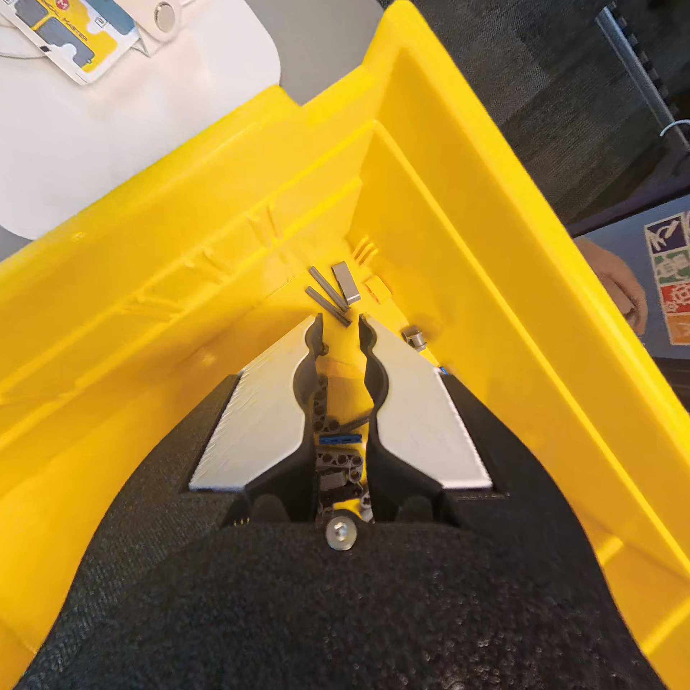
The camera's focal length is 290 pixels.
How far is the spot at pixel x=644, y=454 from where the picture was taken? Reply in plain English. It's about 8.7cm away.
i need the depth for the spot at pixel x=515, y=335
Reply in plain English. Estimated at 9.9cm.
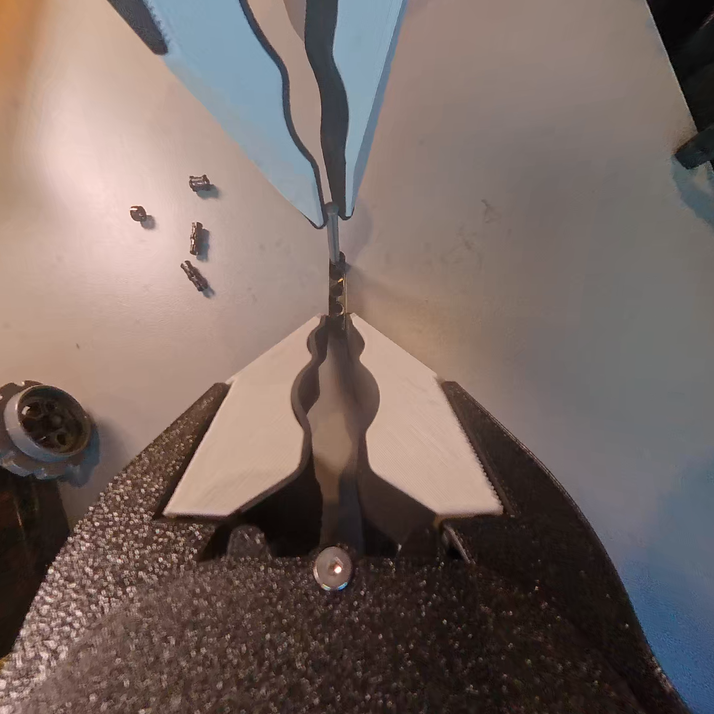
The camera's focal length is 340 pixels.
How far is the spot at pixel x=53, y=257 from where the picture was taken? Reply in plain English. It's about 16.6cm away.
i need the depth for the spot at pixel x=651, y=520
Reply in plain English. Estimated at 13.5cm.
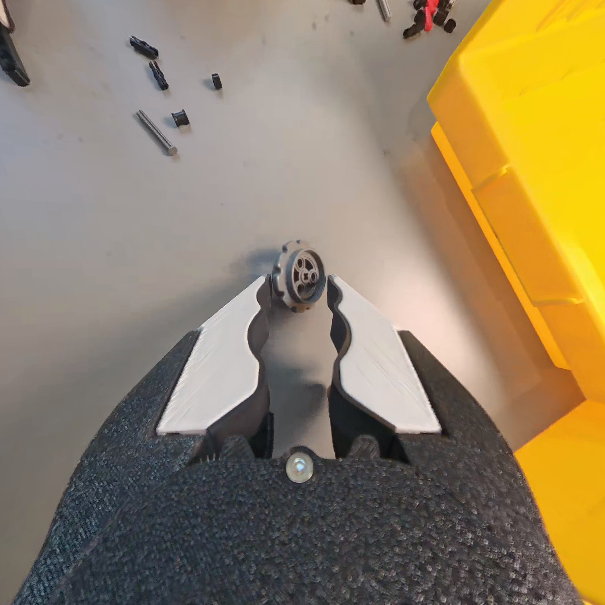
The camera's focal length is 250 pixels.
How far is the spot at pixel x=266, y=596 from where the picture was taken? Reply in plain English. It's about 3.7cm away.
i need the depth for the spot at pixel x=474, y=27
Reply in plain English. Estimated at 12.0cm.
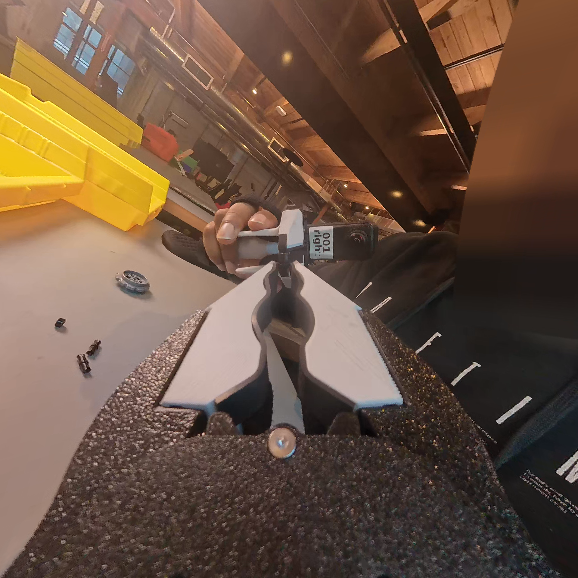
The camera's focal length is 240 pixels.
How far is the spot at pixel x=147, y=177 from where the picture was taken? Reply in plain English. It's about 57.7cm away.
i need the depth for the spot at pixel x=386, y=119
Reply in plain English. Estimated at 370.6cm.
